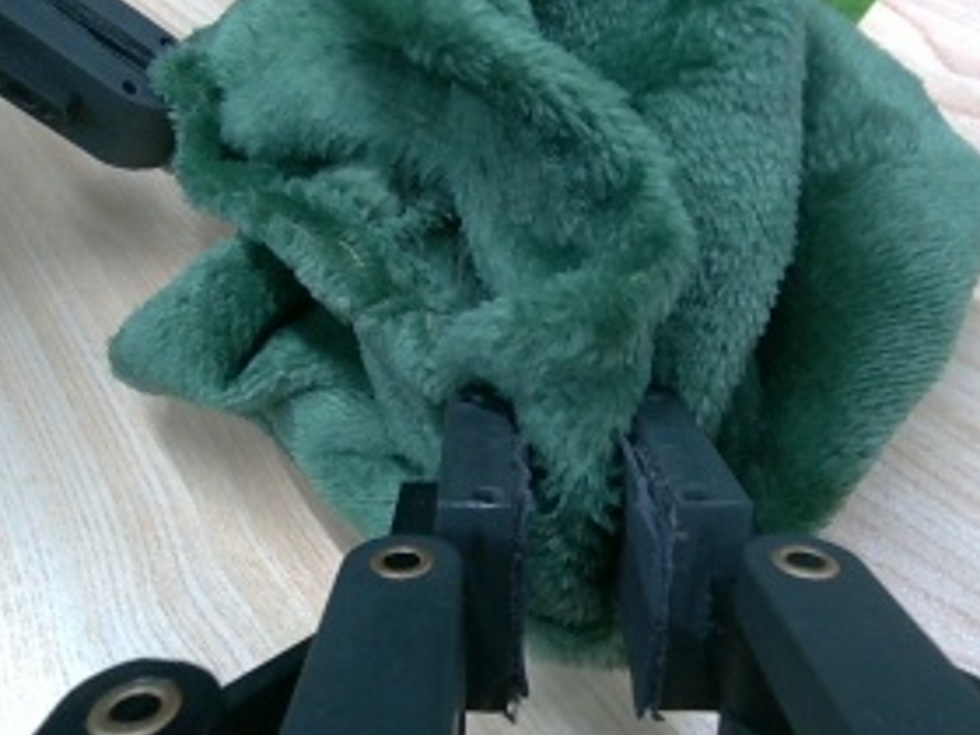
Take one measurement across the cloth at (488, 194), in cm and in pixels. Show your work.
True size ≈ 12.6 cm
Opposite edges: (217, 24), (884, 443)
Size in the image = sqrt((884 - 217)^2 + (443 - 24)^2) = 788 px
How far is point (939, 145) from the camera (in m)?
0.11
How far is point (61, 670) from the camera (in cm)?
14.1
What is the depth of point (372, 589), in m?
0.07
